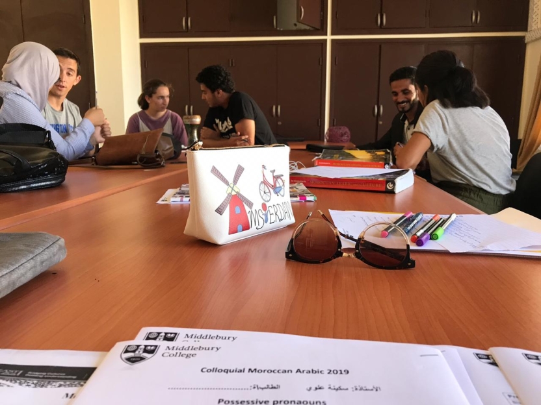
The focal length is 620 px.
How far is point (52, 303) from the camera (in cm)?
67.6
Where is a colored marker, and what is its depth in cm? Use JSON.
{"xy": [396, 223], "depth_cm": 90.1}
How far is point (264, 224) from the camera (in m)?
0.901
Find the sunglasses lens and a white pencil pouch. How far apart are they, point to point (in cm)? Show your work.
Sunglasses lens: pixel (315, 241), depth ≈ 79.0 cm
White pencil pouch: pixel (238, 193), depth ≈ 85.8 cm
Difference across the image ≈ 11.8 cm
Depth difference = 85.8 − 79.0 = 6.8 cm
Distance = √(difference across the image² + depth difference²) = √(11.8² + 6.8²) = 13.6 cm
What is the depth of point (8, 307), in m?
0.664
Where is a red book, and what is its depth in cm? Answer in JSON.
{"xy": [361, 183], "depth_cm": 132.1}
